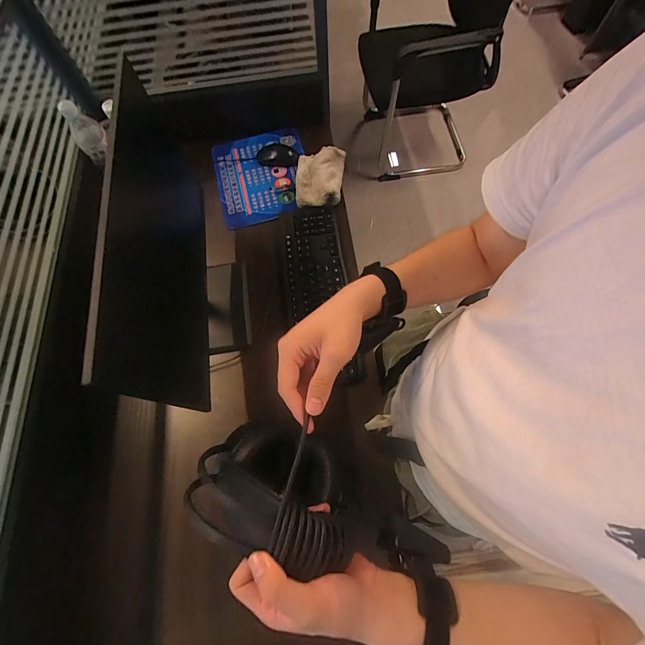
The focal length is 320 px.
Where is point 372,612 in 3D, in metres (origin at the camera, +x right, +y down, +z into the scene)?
(0.041, 0.239, 0.265)

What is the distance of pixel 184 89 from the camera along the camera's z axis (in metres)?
0.786

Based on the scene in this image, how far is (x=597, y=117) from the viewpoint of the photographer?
0.710 ft

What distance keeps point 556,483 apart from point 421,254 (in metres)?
0.277

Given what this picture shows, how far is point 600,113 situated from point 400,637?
0.413m

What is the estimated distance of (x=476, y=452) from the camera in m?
0.278

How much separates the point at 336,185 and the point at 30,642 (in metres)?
0.987

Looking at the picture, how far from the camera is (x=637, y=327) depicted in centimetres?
17.2

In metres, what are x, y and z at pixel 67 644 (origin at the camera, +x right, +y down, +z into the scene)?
(-0.385, 0.486, 0.486)

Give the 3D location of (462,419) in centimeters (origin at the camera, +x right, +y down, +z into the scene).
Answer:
(13.3, 9.2, 30.5)

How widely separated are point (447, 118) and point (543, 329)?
2.010 m

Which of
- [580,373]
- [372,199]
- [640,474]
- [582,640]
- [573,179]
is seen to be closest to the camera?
[640,474]

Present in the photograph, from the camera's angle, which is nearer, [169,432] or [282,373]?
[282,373]

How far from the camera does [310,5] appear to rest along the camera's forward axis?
68.1 cm

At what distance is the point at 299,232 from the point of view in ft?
2.564

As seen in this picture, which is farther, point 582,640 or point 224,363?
point 224,363

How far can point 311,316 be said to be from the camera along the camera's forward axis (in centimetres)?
34.3

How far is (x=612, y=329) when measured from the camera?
0.184m

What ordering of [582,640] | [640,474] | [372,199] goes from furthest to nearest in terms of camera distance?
1. [372,199]
2. [582,640]
3. [640,474]

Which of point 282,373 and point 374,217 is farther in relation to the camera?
point 374,217

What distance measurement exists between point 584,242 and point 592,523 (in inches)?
6.52

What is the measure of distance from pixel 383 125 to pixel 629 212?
2015 mm

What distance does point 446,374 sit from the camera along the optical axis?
1.121 feet
